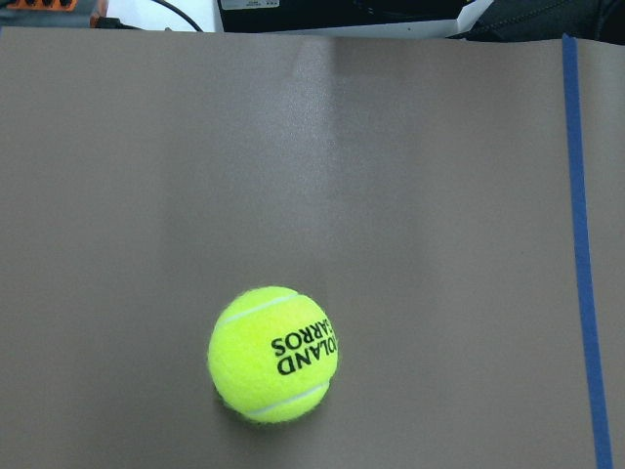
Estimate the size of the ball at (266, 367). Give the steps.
True span ≈ 6.7 cm
Edge pixels: (246, 417), (297, 293)
Apparent span = √((297 - 246)² + (417 - 293)²) = 134 px
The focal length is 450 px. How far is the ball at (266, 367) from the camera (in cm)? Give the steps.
Depth = focal length · true span / apparent span = 450 · 6.7 / 134 = 22.5 cm
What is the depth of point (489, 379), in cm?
27.8
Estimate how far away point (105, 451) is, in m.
0.26
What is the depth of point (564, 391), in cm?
27.9
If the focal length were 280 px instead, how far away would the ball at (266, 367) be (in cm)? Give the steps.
Depth = focal length · true span / apparent span = 280 · 6.7 / 134 = 14.0 cm
